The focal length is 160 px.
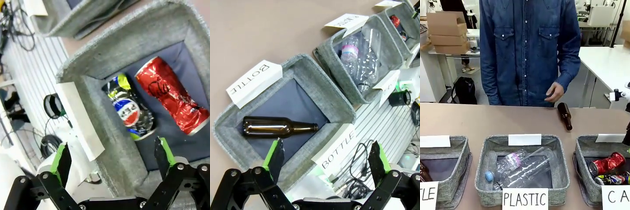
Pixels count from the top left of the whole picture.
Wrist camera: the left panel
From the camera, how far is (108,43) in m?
0.230

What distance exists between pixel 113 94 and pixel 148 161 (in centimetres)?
16.1

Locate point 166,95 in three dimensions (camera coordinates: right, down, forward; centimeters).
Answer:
(8.7, -1.4, 21.6)

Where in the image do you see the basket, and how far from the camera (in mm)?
(141,40), 230 mm

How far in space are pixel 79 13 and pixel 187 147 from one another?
0.958 ft

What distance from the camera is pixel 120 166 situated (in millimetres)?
292

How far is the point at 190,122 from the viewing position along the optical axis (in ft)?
0.674

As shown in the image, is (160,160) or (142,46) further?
(142,46)

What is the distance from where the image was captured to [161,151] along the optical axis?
12.3 centimetres

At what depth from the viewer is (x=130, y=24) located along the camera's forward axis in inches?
7.07

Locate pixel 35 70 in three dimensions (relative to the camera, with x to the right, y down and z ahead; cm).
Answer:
(-28.8, -14.6, 61.4)

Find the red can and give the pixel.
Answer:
[171, 95]

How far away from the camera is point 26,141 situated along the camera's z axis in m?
0.708

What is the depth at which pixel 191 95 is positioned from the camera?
0.782ft

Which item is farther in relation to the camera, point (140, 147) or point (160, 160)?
point (140, 147)

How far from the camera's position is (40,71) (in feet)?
1.973

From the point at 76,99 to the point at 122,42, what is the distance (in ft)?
0.387

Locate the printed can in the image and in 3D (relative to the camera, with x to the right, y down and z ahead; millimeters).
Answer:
(130,107), at (40, 4, 255)

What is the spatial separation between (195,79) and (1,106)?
0.780m

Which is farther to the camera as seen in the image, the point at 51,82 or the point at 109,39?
the point at 51,82
